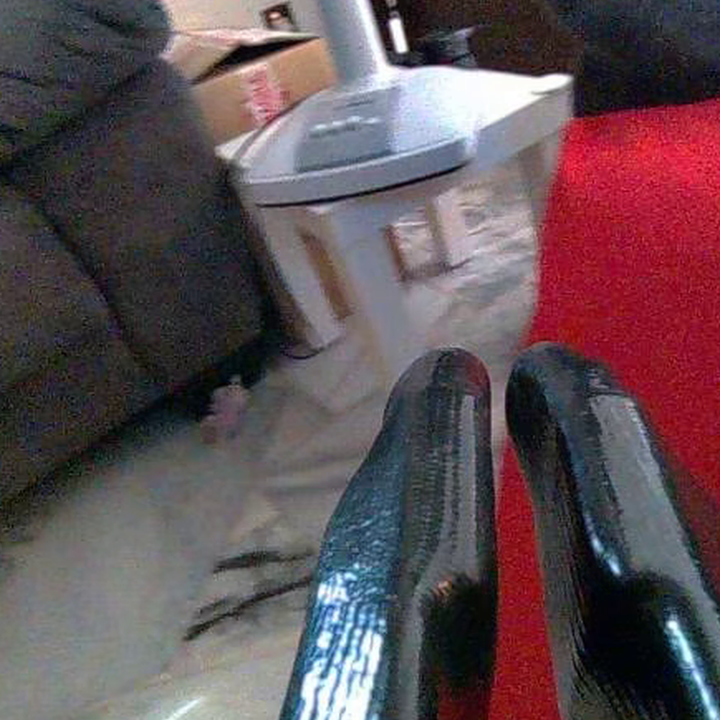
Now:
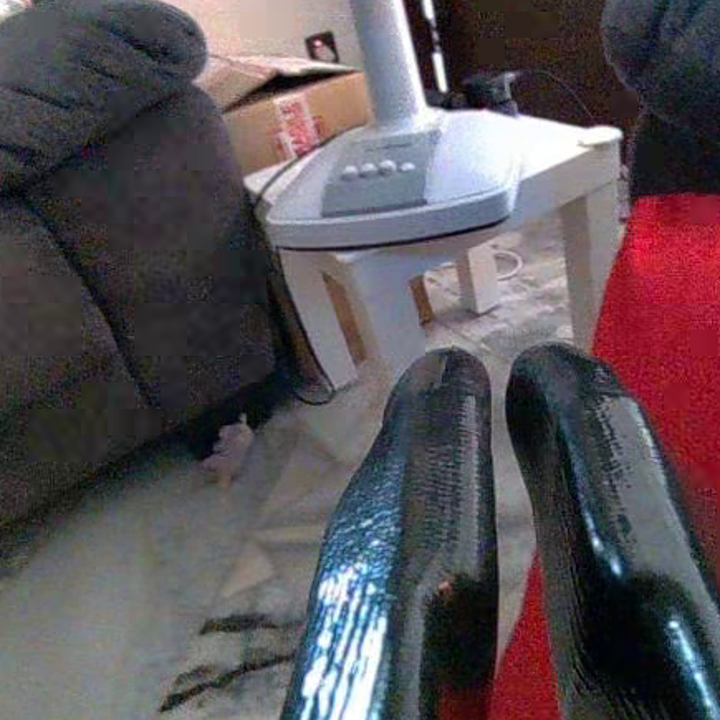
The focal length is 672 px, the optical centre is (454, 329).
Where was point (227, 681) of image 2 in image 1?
[243, 609]
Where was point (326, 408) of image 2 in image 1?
[314, 361]
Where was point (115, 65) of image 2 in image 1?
[84, 42]
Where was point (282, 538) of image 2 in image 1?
[282, 484]
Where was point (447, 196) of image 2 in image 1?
[411, 145]
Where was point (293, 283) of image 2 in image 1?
[273, 243]
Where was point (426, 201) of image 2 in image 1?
[392, 151]
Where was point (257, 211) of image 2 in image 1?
[232, 177]
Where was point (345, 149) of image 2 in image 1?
[312, 109]
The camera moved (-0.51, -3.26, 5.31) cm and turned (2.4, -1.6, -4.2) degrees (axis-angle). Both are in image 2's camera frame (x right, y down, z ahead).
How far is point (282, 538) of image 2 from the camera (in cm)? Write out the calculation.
In image 1: (282, 484)
Lens distortion: small
With the camera's turn undone = (282, 484) rotated by (-2.4, 1.6, 4.2) degrees = (288, 500)
Shift in y = 500 - 538 = -38 px
Pixels from centre = 500 - 329 = 171 px
Depth = (focal length · move down - pixels from centre · move ahead) / shift = (672 · (-3.26) - 171 · 5.31) / (-38) = (-2190.72 - 908.01) / (-38) = -3098.73 / (-38) = 81.5 cm
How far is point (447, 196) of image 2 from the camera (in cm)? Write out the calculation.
In image 1: (411, 145)
Lens distortion: small
With the camera's turn undone = (411, 145) rotated by (-2.4, 1.6, 4.2) degrees = (443, 173)
Shift in y = 173 - 196 = -23 px
Pixels from centre = 173 - 329 = -156 px
Depth = (focal length · move down - pixels from centre · move ahead) / shift = (672 · (-3.26) - (-156) · 5.31) / (-23) = (-2190.72 - (-828.36)) / (-23) = -1362.36 / (-23) = 59.2 cm
